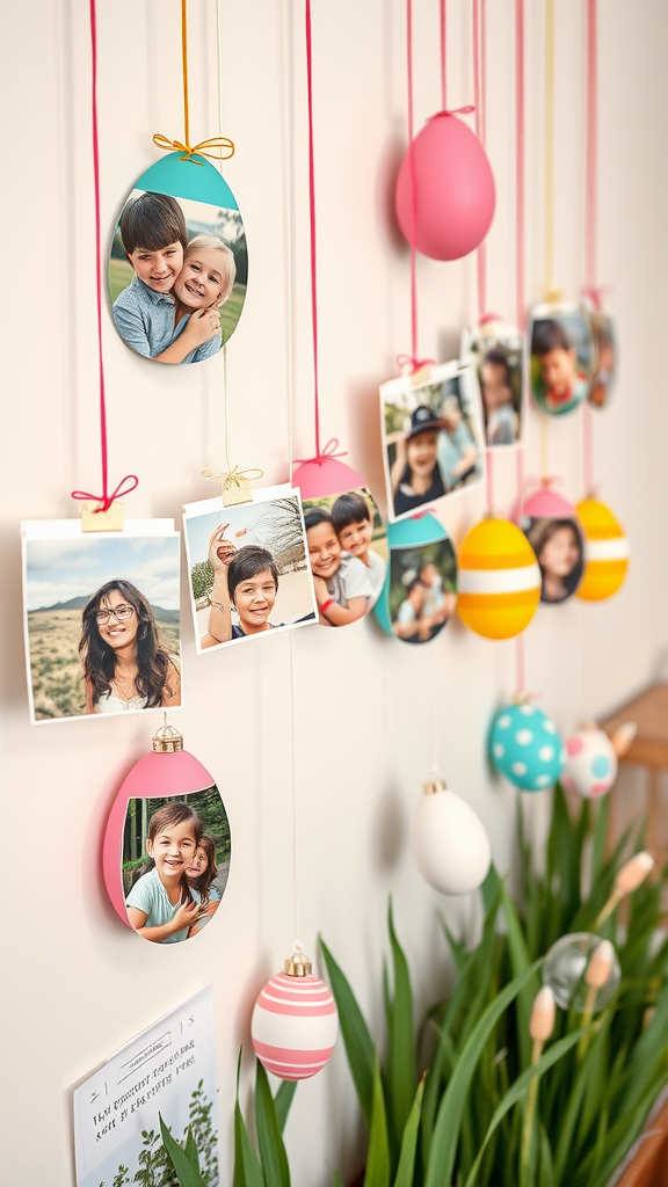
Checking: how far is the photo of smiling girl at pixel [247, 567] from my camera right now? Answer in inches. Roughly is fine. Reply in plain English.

I'd estimate 31 in.

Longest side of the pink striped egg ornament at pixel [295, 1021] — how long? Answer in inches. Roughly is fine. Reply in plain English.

I make the pink striped egg ornament at pixel [295, 1021] about 3 in.

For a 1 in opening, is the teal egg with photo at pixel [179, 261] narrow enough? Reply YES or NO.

NO

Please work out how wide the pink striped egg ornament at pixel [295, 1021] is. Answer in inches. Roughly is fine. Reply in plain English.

roughly 2 in

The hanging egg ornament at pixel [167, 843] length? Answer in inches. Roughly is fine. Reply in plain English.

It's about 4 in long.

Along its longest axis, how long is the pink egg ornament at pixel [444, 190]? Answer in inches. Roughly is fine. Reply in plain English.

around 3 in

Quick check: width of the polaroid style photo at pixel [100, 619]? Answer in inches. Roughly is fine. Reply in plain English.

Probably around 3 in.

